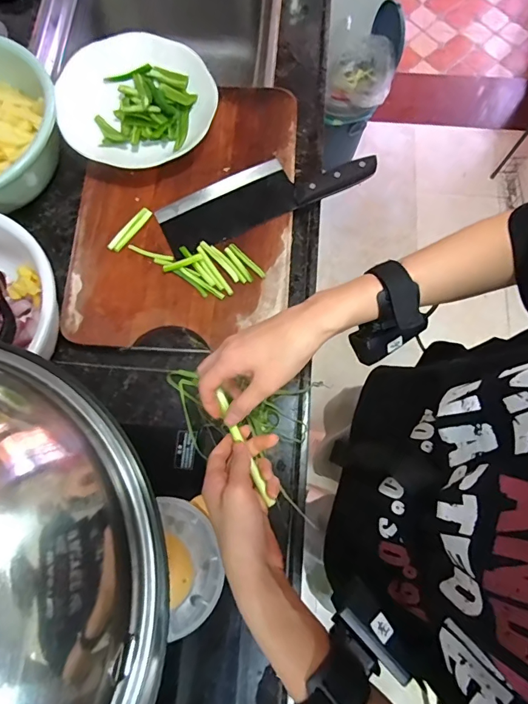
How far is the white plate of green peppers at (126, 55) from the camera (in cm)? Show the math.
Edges: (55, 100), (218, 100)
True span across the view ≈ 22.4 cm
Span in the image = 218 − 55 = 163 px
Focal length ≈ 420 px
Distance = focal length × true span / span in the image = 420 × 22.4 / 163 = 57.7 cm
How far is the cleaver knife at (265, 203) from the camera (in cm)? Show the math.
Edges: (169, 244), (375, 155)
True span across the view ≈ 29.6 cm
Span in the image = √((375 − 169)² + (244 − 155)²) = 224 px
Distance = focal length × true span / span in the image = 420 × 29.6 / 224 = 55.5 cm
